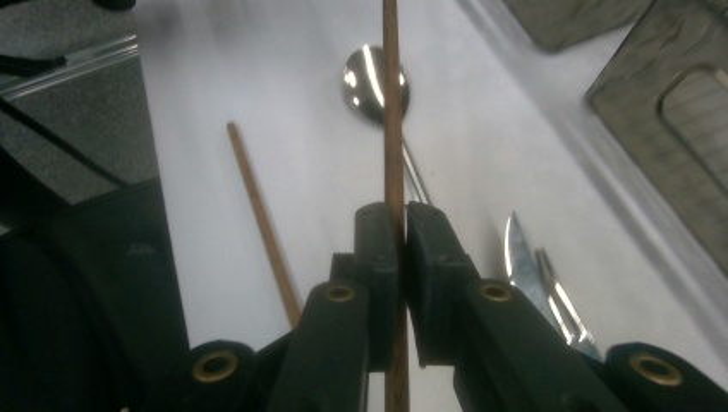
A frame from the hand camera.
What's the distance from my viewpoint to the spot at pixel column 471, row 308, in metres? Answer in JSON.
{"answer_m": 0.063}

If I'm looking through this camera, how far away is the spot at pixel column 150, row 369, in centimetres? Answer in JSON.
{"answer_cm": 23.0}

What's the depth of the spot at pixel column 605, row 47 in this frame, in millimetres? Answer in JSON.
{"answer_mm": 223}

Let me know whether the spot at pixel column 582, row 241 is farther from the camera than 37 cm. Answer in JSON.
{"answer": false}

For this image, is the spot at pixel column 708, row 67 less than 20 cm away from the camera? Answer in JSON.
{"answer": true}

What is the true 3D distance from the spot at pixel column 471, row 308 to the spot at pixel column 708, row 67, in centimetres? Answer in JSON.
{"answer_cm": 15.3}

